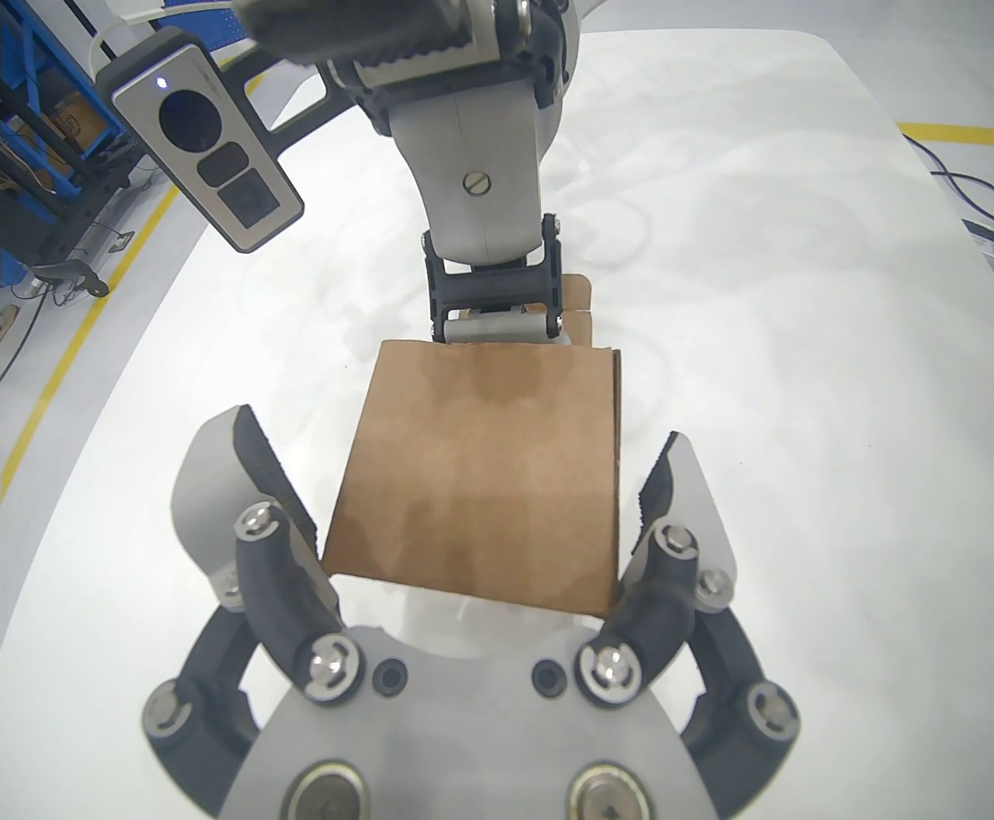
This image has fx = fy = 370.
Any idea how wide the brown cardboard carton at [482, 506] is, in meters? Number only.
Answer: 0.078
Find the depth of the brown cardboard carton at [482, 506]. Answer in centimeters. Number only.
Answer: 10.1
